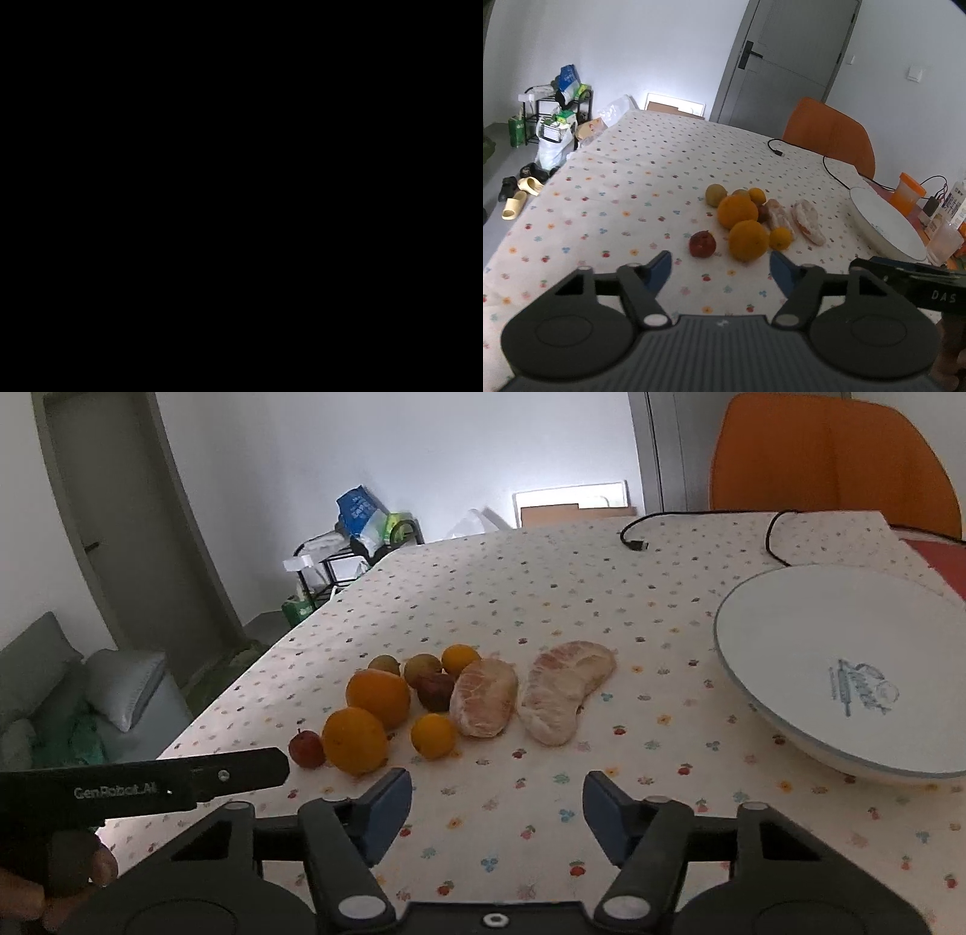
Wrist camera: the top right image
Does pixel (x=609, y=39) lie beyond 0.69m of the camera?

yep

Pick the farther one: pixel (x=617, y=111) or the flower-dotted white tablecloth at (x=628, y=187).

pixel (x=617, y=111)

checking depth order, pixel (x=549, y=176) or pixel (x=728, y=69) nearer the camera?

pixel (x=549, y=176)

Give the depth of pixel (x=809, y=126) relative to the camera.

0.75m

